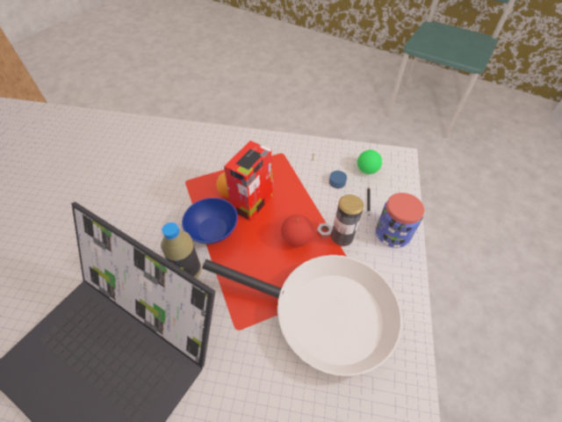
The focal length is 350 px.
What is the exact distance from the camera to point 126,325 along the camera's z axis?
0.684 m

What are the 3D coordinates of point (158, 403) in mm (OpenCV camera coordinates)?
(-214, 335, 603)

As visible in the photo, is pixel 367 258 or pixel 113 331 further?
pixel 367 258

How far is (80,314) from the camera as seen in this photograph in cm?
69.8

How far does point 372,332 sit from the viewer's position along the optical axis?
687 mm

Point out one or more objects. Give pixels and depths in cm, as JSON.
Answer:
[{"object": "can", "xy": [347, 220], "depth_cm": 72.6}, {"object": "cap", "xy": [337, 179], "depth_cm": 91.0}, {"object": "laptop", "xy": [112, 336], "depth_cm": 67.2}, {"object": "box", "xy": [249, 179], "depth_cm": 74.7}]

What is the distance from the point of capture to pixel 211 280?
758mm

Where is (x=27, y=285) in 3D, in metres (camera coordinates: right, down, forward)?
(-0.548, 0.161, 0.748)

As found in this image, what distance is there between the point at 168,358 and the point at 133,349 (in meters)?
0.071

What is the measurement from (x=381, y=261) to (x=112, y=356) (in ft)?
1.918

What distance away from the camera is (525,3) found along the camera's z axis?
2.130 metres

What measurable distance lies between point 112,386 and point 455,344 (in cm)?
129.4

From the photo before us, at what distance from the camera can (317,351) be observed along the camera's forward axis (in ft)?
2.181

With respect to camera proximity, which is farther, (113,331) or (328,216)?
(328,216)

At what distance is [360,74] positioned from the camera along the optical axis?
2586mm

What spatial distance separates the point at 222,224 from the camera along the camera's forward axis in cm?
84.3

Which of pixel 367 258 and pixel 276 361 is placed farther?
pixel 367 258

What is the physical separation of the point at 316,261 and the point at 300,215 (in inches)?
4.38
